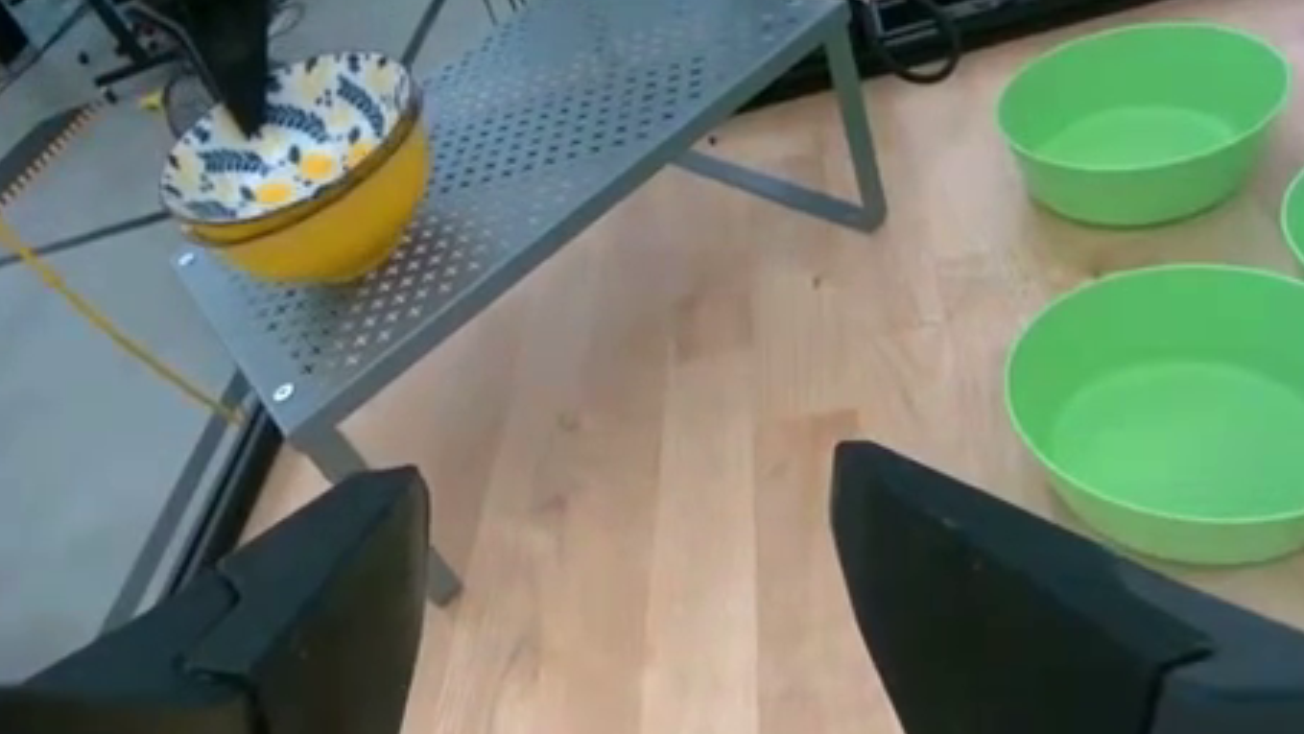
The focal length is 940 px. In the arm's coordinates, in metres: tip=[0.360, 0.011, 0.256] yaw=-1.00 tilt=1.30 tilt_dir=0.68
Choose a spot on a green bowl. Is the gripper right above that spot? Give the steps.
Green bowl: at (1213, 395)
Going straight down, the gripper lands: below the picture
Gap right in the picture: about 0.178 m
Gap up in the picture: about 0.196 m
Picture right, in the arm's axes = (cos(yaw), sin(yaw)) = (cos(-1.00), sin(-1.00)) = (0.540, -0.841)
Picture up, in the arm's axes = (-sin(yaw), cos(yaw)) = (0.841, 0.540)
Move = gap right * picture right + gap up * picture up = 0.178 * (0.540, -0.841) + 0.196 * (0.841, 0.540) = (0.261, -0.044) m
Goal = tip + move = (0.360, 0.011) + (0.261, -0.044) = (0.621, -0.033) m
Length of the move = sqrt(0.261^2 + (-0.044)^2) = 0.265 m
Lined up (within 0.02 m)? 0.265 >= 0.02, so no
